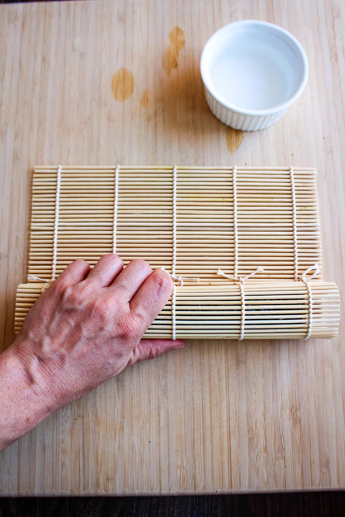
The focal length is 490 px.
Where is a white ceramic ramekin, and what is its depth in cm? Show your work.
Pixel: (252, 73)
Opposite edges: (230, 125), (272, 23)
Apparent size = sqrt((272 - 230)^2 + (125 - 23)^2) = 110 px
Real size: about 8.8 cm
Depth = focal length * real size / apparent size = 490 * 8.8 / 110 = 39.2 cm
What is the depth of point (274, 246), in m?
0.387
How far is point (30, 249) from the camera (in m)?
0.394
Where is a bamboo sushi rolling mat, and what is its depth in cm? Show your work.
Pixel: (193, 243)
Opposite edges: (33, 209), (335, 287)
Apparent size = sqrt((335 - 33)^2 + (287 - 209)^2) = 312 px
Real size: about 24.9 cm
Depth = focal length * real size / apparent size = 490 * 24.9 / 312 = 39.1 cm
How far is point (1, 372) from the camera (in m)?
0.331
